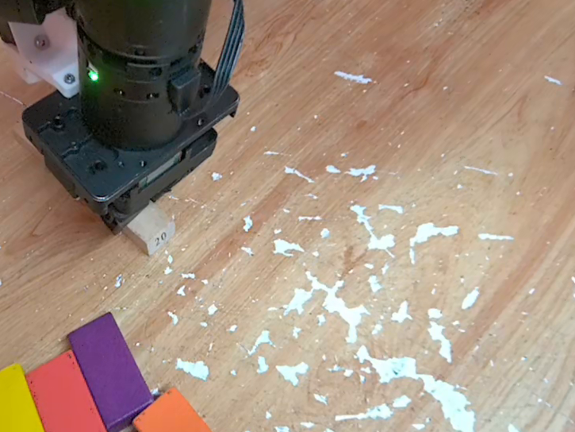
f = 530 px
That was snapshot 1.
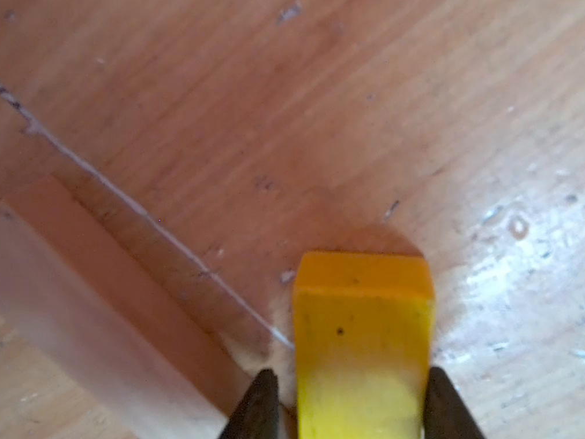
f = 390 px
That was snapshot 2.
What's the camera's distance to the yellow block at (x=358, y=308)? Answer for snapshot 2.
Somewhere near 8.0 centimeters.
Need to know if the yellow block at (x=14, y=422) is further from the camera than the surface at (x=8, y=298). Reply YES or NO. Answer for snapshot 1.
NO
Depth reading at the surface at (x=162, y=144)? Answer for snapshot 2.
It's about 8.9 centimeters away.
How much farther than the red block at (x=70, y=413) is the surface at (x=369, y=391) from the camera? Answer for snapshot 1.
Looks like 4.0 centimeters.
